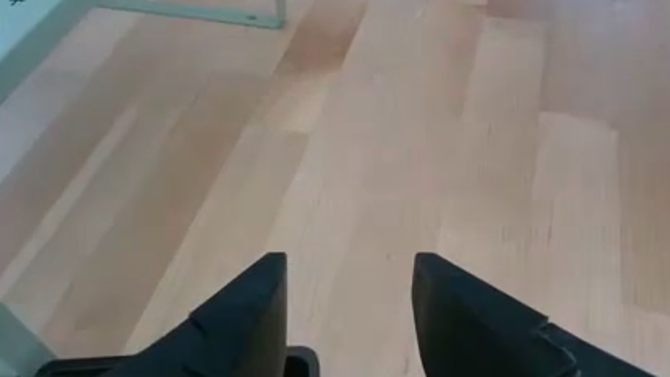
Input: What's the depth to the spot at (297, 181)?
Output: Its depth is about 32.6 cm.
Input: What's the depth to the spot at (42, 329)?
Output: Its depth is about 26.9 cm.
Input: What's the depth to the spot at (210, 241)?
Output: Its depth is about 30.0 cm.
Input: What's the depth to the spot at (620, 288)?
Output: Its depth is about 27.5 cm.
